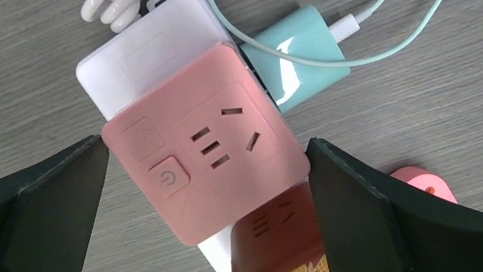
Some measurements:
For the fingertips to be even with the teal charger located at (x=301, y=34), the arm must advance 0.065 m.
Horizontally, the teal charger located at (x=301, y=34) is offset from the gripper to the right.
